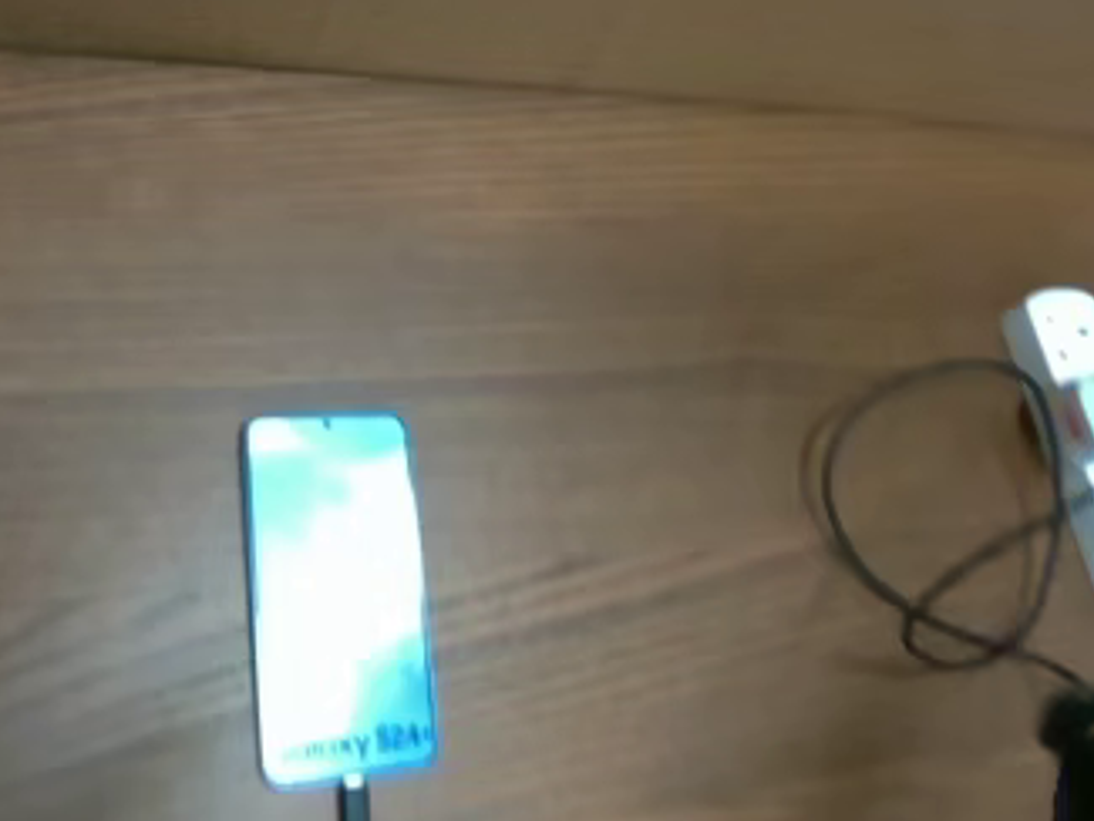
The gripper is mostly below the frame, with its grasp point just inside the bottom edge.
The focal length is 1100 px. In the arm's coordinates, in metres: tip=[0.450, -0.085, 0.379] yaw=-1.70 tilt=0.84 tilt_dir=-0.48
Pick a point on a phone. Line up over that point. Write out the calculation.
Phone: at (331, 499)
Going straight down, the gripper lands at: (133, 764)
Gap right in the image ≈ 0.073 m
Gap up in the image ≈ 0.114 m
Image right, in the arm's axes = (cos(yaw), sin(yaw)) = (cos(-1.70), sin(-1.70)) = (-0.129, -0.992)
Image up, in the arm's axes = (-sin(yaw), cos(yaw)) = (0.992, -0.129)
Move = gap right × image right + gap up × image up = 0.073 × (-0.129, -0.992) + 0.114 × (0.992, -0.129) = (0.104, -0.087) m
New position = tip + move = (0.450, -0.085) + (0.104, -0.087) = (0.554, -0.172) m
Distance to move = √(0.104² + (-0.087)²) = 0.136 m
Lined up to begin with (within 0.02 m)? 0.136 ≥ 0.02, so no
